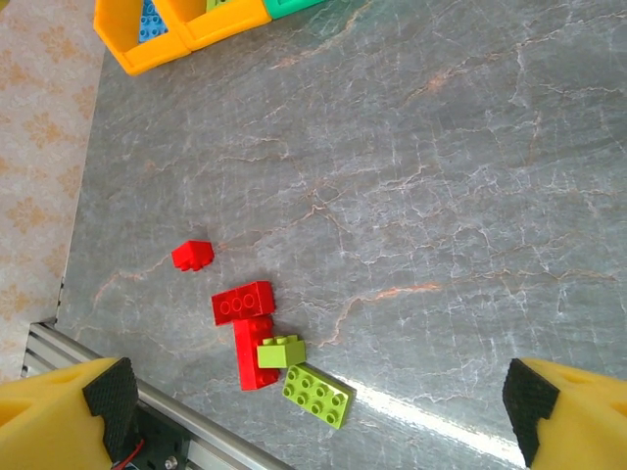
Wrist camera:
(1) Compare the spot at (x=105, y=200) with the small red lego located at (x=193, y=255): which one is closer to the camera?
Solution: The small red lego located at (x=193, y=255) is the nearer one.
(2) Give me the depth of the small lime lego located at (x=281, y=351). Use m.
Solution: I'd estimate 0.333 meters.
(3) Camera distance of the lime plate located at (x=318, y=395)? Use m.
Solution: It's about 0.331 meters away.
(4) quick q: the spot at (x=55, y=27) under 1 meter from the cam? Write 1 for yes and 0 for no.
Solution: 1
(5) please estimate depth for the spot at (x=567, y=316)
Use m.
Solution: Close to 0.253 meters.
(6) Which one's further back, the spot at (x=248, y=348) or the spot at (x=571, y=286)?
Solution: The spot at (x=248, y=348) sits farther back.
